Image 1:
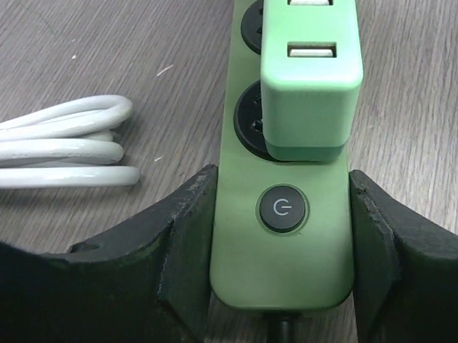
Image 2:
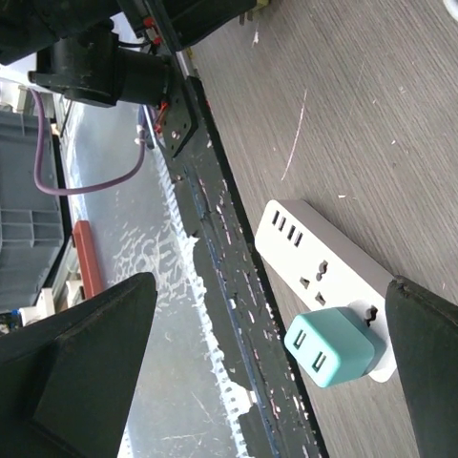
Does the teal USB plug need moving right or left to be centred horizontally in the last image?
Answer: Left
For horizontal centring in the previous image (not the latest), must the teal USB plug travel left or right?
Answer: Left
